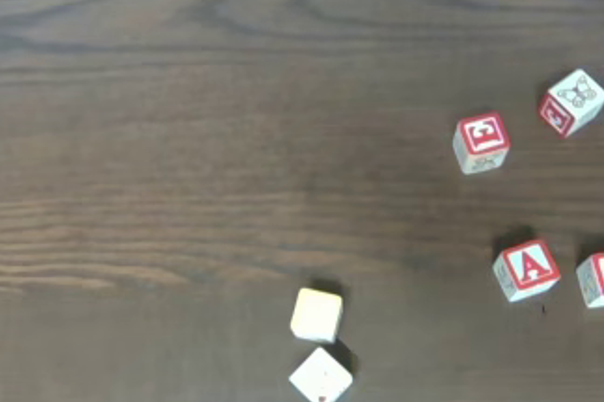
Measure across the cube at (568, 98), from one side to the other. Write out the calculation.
Actual size: about 3.5 cm
Edges: (555, 85), (590, 120)
Size in the image = sqrt((590 - 555)^2 + (120 - 85)^2) = 49 px
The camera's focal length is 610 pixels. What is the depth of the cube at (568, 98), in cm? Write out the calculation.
Distance = focal length * actual size / size in the image = 610 * 3.5 / 49 = 43.6 cm
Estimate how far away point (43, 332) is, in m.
0.473
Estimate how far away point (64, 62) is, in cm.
54.5
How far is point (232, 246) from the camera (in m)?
0.470
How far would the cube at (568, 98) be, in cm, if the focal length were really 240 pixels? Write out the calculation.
Distance = focal length * actual size / size in the image = 240 * 3.5 / 49 = 17.1 cm
